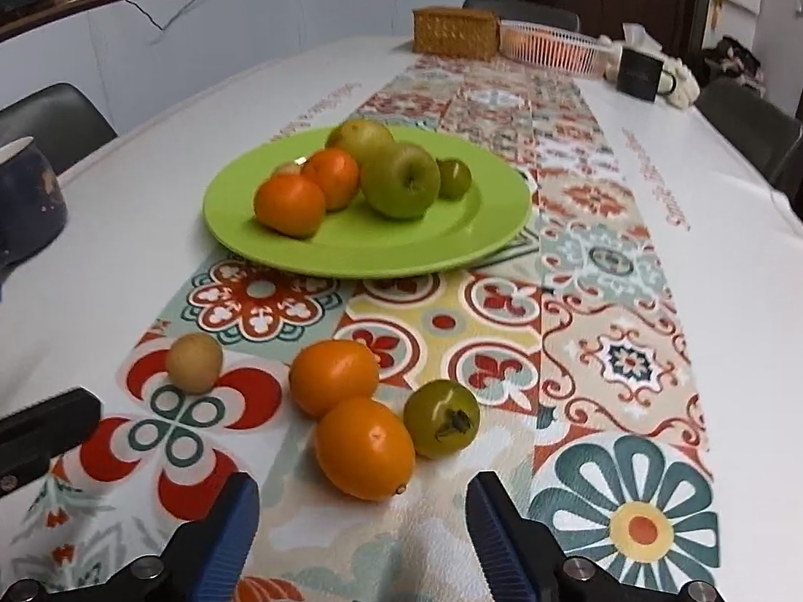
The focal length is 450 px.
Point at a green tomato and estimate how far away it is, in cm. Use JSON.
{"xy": [442, 416], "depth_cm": 15.6}
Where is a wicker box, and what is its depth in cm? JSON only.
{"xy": [442, 30], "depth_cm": 68.5}
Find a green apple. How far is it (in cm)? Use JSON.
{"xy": [401, 175], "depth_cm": 24.7}
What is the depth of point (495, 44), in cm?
71.9
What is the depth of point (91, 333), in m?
0.223
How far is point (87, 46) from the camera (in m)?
0.738
